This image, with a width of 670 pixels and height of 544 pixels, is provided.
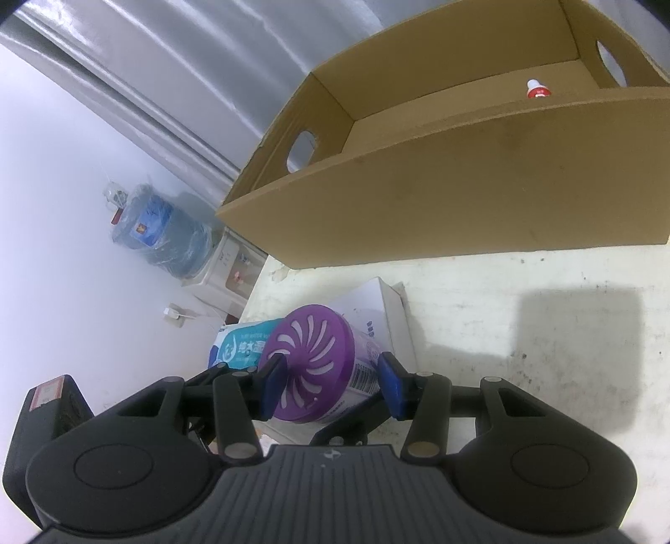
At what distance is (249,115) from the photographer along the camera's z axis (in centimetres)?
57.0

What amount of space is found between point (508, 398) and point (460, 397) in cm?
1.5

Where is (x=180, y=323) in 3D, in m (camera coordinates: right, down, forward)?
(-0.712, 0.180, 1.336)

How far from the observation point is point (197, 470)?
4.7 centimetres

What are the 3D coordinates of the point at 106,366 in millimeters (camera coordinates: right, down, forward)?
(-971, 352, 1044)

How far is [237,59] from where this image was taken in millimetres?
487

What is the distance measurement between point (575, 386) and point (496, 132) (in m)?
0.144

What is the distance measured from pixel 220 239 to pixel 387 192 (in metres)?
1.176

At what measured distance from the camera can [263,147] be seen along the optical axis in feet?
1.072

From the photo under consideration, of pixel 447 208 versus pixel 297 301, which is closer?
pixel 447 208

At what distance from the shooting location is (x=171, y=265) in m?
1.159

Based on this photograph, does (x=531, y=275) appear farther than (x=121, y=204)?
No

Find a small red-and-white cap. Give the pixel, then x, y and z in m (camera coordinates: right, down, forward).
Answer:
(537,88), at (0.197, -0.187, 0.195)

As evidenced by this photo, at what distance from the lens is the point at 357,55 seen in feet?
1.098

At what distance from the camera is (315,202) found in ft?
0.734

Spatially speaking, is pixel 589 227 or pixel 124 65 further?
pixel 124 65

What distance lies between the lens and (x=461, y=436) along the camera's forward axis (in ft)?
0.466

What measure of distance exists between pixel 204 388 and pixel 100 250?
1.309 metres
